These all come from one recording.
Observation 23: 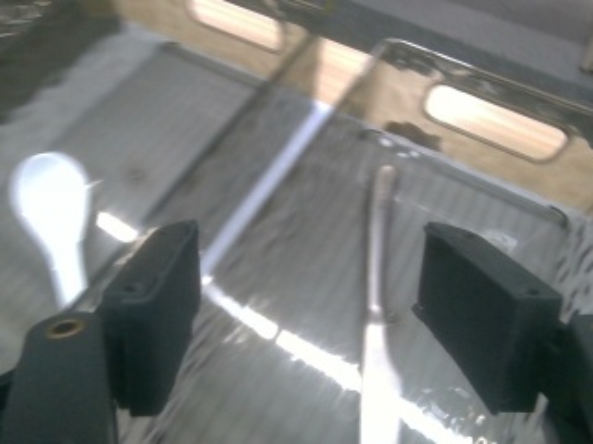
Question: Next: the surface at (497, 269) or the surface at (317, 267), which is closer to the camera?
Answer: surface at (497, 269)

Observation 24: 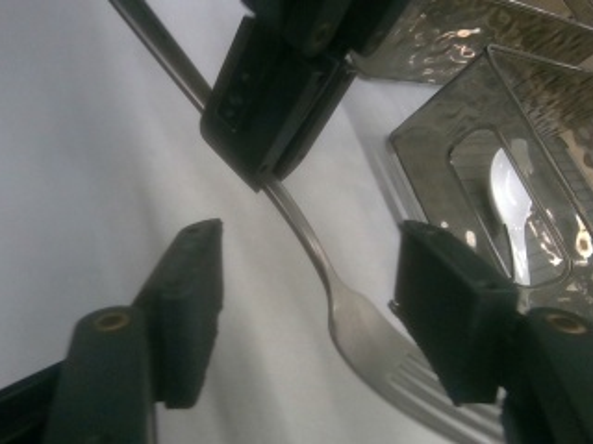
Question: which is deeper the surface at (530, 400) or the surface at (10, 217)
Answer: surface at (10, 217)

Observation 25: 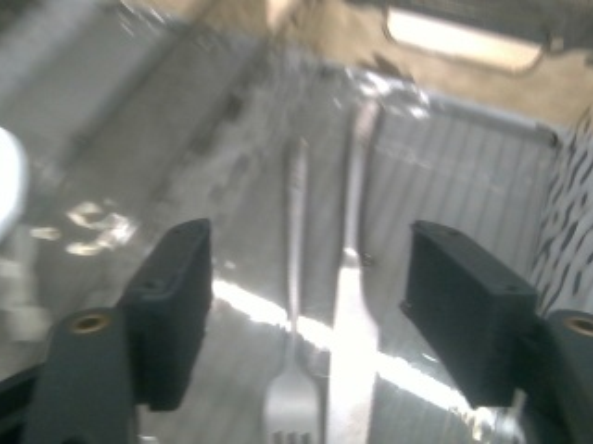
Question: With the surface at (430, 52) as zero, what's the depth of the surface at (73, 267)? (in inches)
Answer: -1.5

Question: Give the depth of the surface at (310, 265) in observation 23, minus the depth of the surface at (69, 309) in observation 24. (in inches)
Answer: 4.7

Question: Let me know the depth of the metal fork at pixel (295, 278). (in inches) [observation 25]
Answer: 8.1

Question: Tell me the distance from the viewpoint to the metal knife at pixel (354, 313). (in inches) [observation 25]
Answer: 7.7

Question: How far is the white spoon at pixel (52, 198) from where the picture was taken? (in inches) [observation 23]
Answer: 9.6

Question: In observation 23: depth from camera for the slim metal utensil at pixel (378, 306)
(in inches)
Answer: 9.3

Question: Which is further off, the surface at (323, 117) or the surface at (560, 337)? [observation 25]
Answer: surface at (323, 117)

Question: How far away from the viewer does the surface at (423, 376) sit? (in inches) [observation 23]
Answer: 8.7

